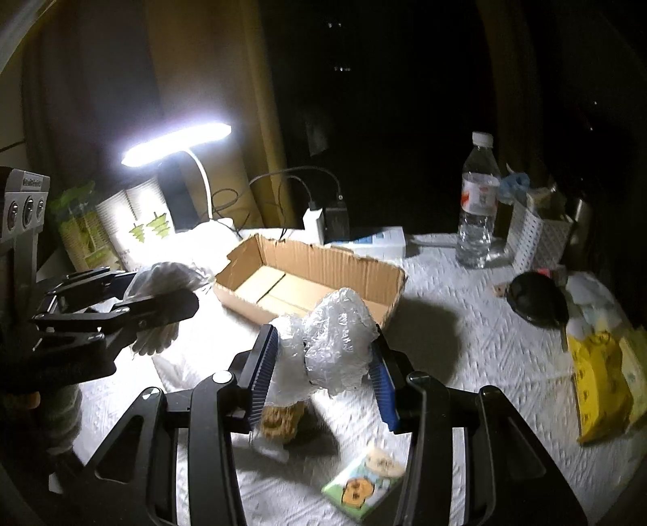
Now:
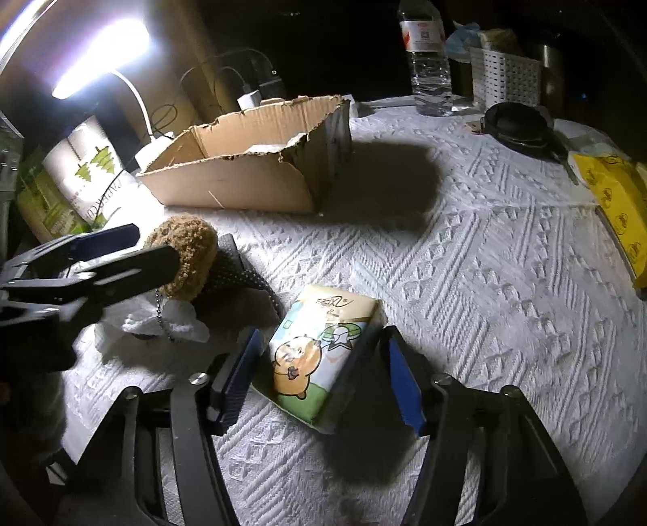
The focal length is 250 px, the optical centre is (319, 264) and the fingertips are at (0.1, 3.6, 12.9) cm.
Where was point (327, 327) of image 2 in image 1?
[377, 474]
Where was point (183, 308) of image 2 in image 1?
[275, 441]
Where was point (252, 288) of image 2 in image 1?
[322, 433]
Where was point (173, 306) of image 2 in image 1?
[265, 435]
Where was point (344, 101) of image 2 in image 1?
[405, 275]
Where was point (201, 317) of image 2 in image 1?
[287, 448]
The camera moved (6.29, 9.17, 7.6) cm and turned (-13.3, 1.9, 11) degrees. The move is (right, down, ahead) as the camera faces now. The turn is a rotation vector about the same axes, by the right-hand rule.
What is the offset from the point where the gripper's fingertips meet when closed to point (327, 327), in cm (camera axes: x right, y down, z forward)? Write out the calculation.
In image 1: (377, 474)
Lens distortion: too large to triangulate
Depth ≈ 9.9 cm
Right of the camera = (x - centre x) * depth / focal length = (327 - 319) * 9.9 / 250 = 0.3 cm
Down from the camera = (y - centre y) * depth / focal length = (327 - 264) * 9.9 / 250 = 2.5 cm
From the fingertips = (right, down, depth) - fingertips = (0.3, 2.5, 9.9) - (0.1, 3.6, 12.9) = (0.2, -1.1, -3.0) cm
Is that point where the fingertips would close? no
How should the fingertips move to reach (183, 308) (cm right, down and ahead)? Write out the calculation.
In image 1: (275, 441)
Lens distortion: too large to triangulate
Depth ≈ 13.5 cm
Right of the camera ≈ -8.3 cm
Down from the camera ≈ 2.7 cm
From the fingertips = (right, down, depth) - fingertips = (-8.3, 2.7, 13.5) - (0.1, 3.6, 12.9) = (-8.4, -0.9, 0.6) cm
Is that point where the fingertips would close? no
